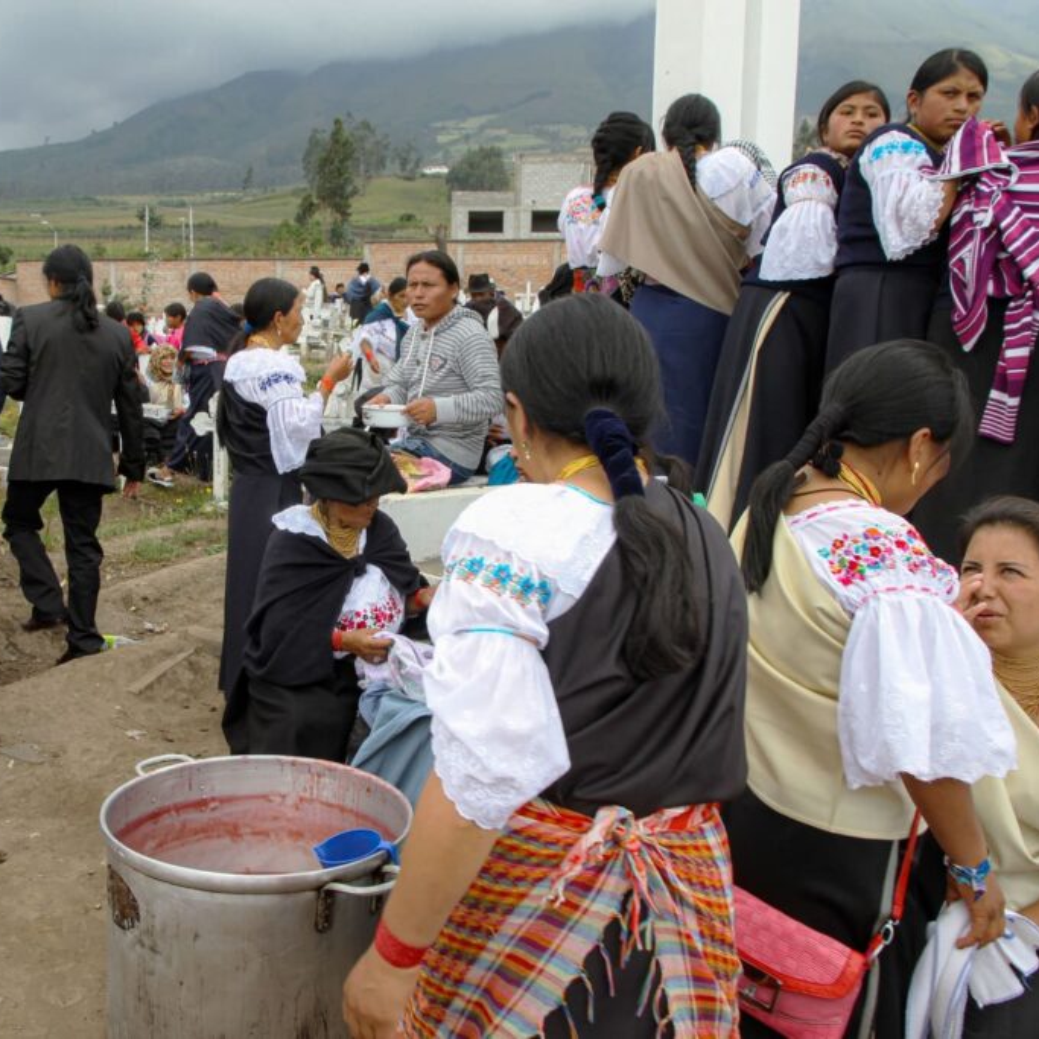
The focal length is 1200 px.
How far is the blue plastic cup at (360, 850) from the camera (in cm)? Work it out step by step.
Opposite edges: (313, 851), (396, 845)
Real size ≈ 17.4 cm
Apparent size = √((396 − 313)² + (851 − 845)²) = 83 px
Depth = focal length × real size / apparent size = 1200 × 17.4 / 83 = 251.6 cm
